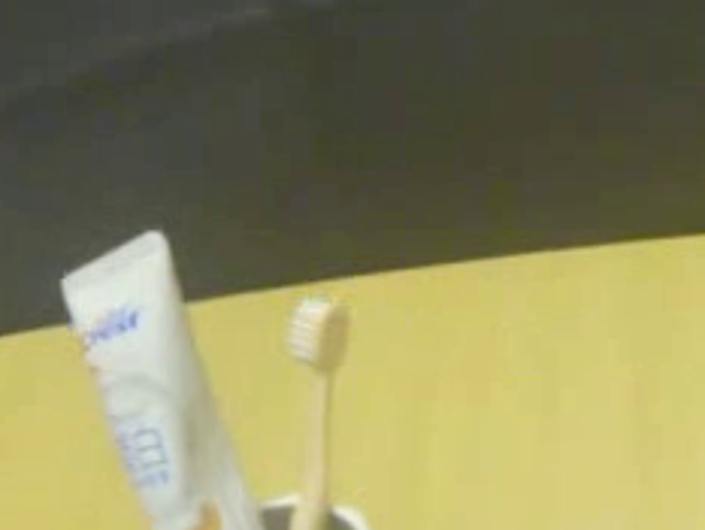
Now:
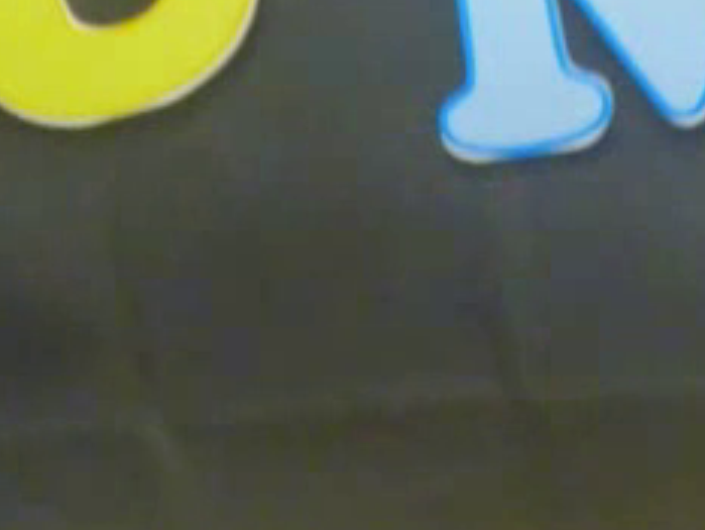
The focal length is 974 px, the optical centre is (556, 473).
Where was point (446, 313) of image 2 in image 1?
out of view
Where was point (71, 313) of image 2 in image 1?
out of view
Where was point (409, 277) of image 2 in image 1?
out of view
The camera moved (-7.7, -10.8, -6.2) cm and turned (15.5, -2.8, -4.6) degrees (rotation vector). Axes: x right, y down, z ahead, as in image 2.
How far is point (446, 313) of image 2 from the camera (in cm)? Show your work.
In image 1: out of view, so can't triangulate
Estimated depth ≈ 60.4 cm
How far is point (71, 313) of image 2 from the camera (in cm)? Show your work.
In image 1: out of view, so can't triangulate
Estimated depth ≈ 65.4 cm
